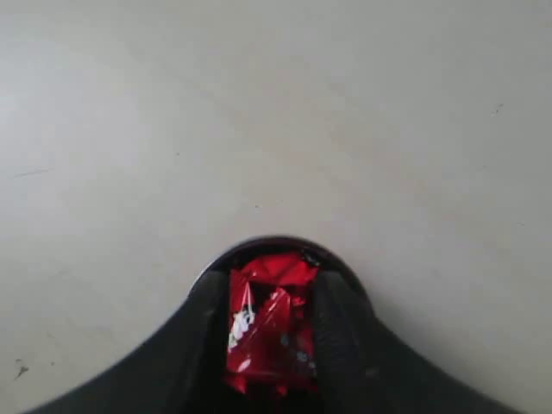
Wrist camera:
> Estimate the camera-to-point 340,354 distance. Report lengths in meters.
0.086 meters
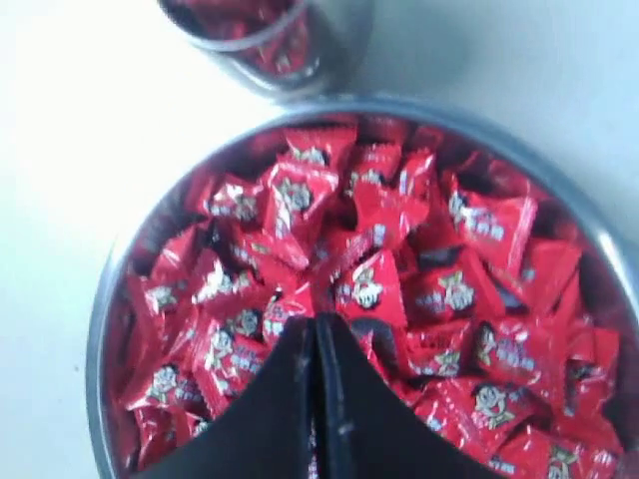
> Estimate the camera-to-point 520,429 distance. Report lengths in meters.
0.192 meters
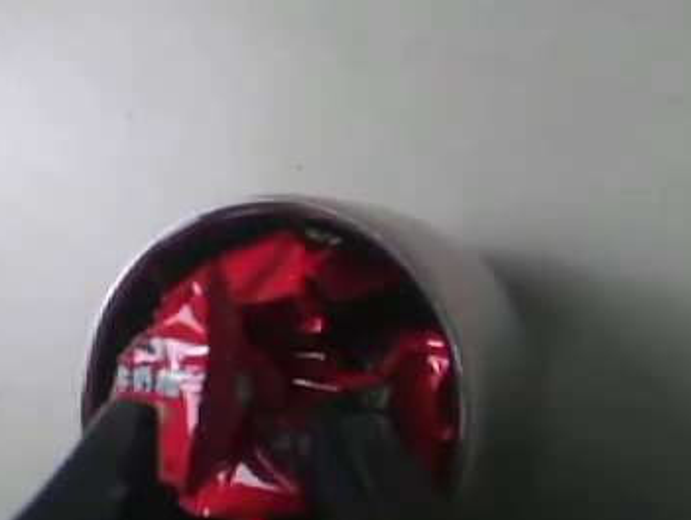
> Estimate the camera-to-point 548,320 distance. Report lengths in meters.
0.216 meters
